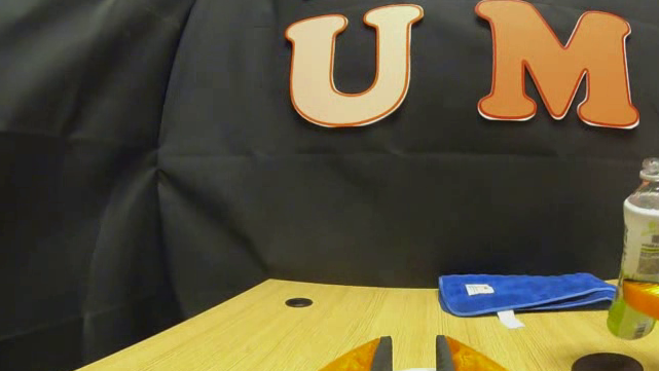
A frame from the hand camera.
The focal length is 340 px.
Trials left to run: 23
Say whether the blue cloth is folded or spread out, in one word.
Folded
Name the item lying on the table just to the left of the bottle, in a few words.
A blue cloth
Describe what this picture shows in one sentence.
A light wooden table holds a blue cloth and a clear bottle, in front of a black backdrop with the large letters U and M on it.
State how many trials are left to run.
23 trials
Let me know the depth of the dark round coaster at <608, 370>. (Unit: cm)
roughly 23.7 centimetres
